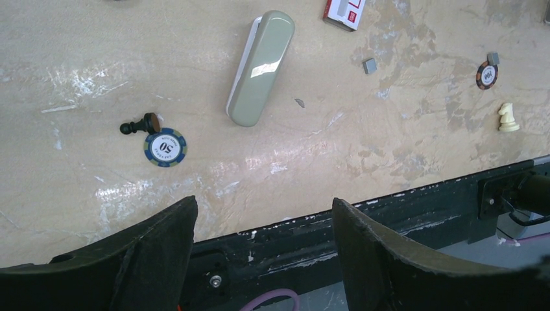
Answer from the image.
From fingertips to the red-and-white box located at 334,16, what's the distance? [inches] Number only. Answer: 9.1
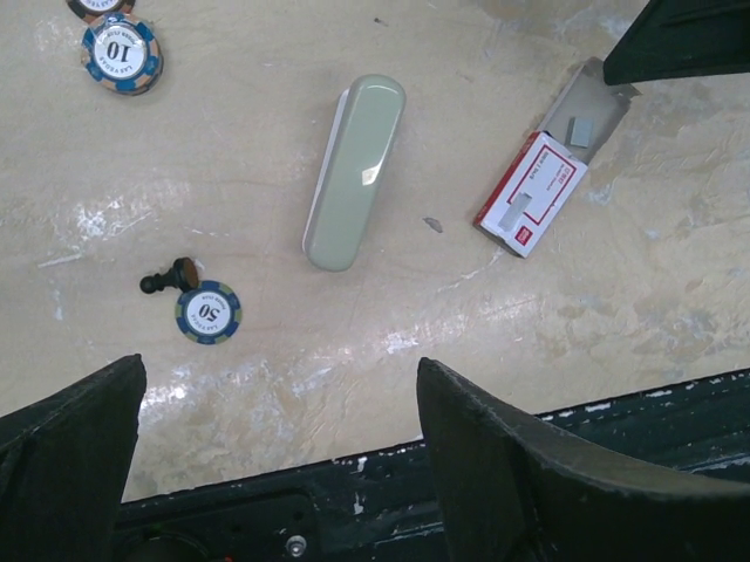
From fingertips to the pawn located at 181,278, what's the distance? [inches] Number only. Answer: 6.1
